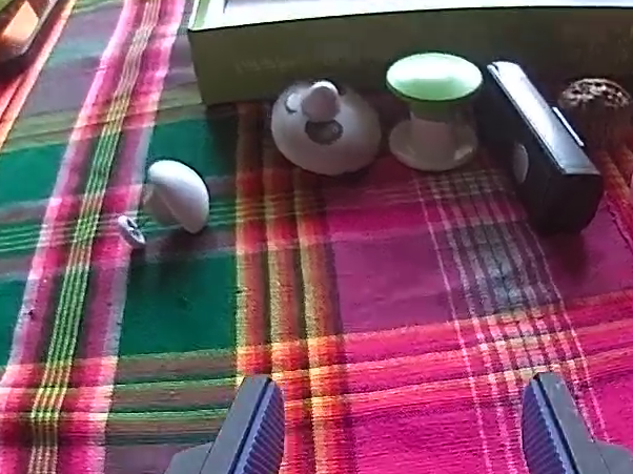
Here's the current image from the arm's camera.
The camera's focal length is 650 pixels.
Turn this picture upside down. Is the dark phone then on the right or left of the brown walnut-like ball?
Right.

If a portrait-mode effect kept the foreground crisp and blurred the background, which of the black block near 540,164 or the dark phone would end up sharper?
The black block.

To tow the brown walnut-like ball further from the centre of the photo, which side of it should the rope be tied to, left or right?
Right.

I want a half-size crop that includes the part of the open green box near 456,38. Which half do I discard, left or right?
Left.

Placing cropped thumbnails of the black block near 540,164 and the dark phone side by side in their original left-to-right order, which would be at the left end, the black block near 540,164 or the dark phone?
The dark phone.

